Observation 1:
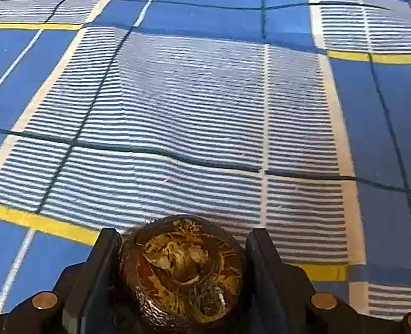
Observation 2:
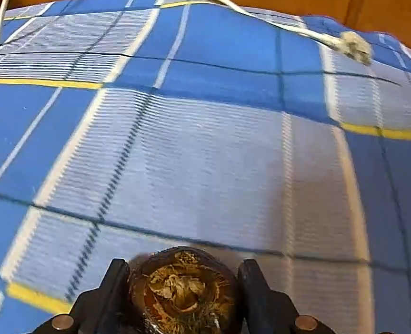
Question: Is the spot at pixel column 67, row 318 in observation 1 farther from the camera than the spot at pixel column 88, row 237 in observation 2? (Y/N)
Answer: N.

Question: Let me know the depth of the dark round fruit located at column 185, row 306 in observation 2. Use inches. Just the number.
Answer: 3.5

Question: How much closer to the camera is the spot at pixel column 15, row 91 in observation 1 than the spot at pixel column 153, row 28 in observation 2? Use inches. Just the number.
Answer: 3.6

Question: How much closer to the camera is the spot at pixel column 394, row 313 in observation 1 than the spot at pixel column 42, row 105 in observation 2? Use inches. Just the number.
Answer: 3.3

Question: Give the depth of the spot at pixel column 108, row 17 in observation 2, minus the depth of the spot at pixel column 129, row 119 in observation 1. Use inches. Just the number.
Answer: 5.0

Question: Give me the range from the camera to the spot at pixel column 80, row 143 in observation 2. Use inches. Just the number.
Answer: 6.7

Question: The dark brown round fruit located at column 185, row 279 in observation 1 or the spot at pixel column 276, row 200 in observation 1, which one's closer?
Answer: dark brown round fruit located at column 185, row 279 in observation 1

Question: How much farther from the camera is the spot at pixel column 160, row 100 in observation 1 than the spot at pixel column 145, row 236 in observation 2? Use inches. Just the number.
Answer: 1.8

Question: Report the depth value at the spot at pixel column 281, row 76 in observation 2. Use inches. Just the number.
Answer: 9.0

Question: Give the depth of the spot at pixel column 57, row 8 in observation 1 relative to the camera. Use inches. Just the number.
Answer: 9.7

